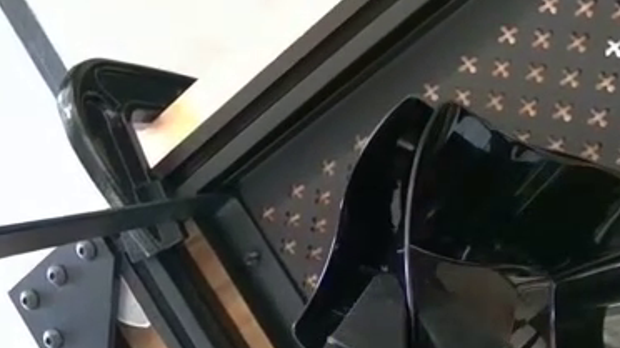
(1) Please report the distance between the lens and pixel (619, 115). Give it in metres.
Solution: approximately 0.167 metres
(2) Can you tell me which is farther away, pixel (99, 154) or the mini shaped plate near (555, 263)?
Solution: pixel (99, 154)
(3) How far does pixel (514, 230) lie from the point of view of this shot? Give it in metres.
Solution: approximately 0.134 metres
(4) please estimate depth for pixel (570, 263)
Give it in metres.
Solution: approximately 0.131 metres
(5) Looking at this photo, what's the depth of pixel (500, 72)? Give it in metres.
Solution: approximately 0.181 metres
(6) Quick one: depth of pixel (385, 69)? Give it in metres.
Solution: approximately 0.197 metres
